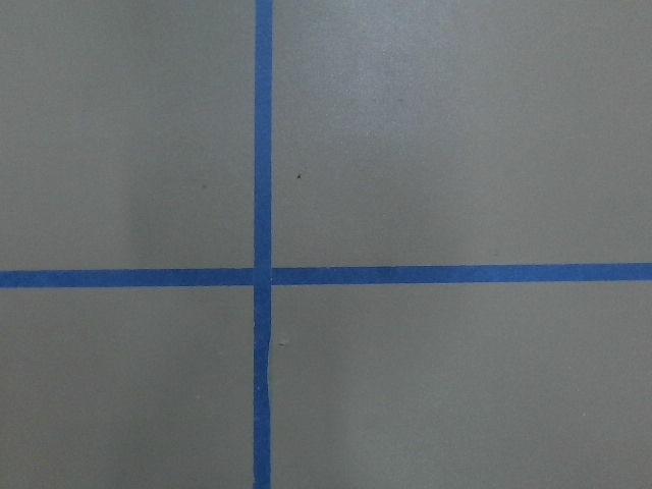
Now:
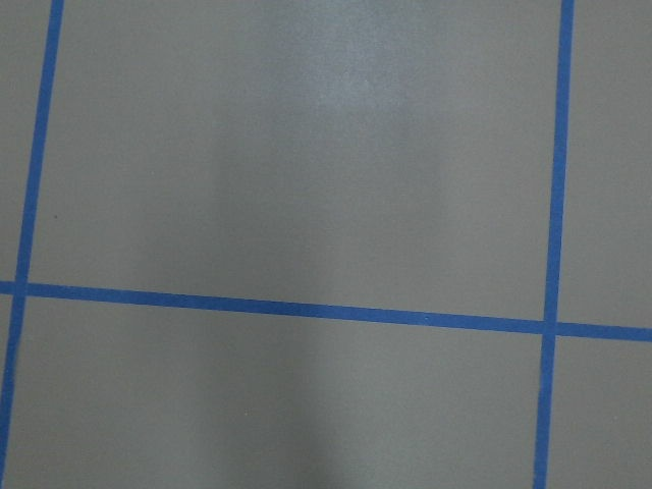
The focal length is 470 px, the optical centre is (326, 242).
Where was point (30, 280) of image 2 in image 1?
[269, 265]
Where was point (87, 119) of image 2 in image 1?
[321, 47]
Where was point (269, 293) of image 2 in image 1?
[587, 254]
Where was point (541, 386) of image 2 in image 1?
out of view
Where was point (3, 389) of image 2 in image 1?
[250, 412]
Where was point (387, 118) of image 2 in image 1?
out of view
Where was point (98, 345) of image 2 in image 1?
[370, 342]
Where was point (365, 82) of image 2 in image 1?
out of view
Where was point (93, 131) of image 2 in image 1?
[331, 62]
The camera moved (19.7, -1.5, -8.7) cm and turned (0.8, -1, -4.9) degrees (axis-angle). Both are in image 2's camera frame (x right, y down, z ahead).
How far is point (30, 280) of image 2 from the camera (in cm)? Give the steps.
Same point in image 1: (269, 265)
Lens distortion: small
Corrected for the turn = (269, 265) rotated by (-0.8, 1, 4.9) degrees = (275, 267)
Shift in x = 275 - 30 = 245 px
Pixels from centre = 275 - 326 = -51 px
Depth = (focal length × move right - pixels from centre × move ahead) / shift = (470 × 19.7 - (-51) × (-8.7)) / 245 = (9259 - 443.7) / 245 = 8815.3 / 245 = 36.0 cm
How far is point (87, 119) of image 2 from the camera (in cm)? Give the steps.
Same point in image 1: (321, 47)
Lens distortion: small
Corrected for the turn = (321, 47) rotated by (-0.8, 1, 4.9) degrees = (346, 55)
Shift in x = 346 - 87 = 259 px
Pixels from centre = 346 - 326 = 20 px
Depth = (focal length × move right - pixels from centre × move ahead) / shift = (470 × 19.7 - 20 × (-8.7)) / 259 = (9259 - (-174)) / 259 = 9433 / 259 = 36.4 cm
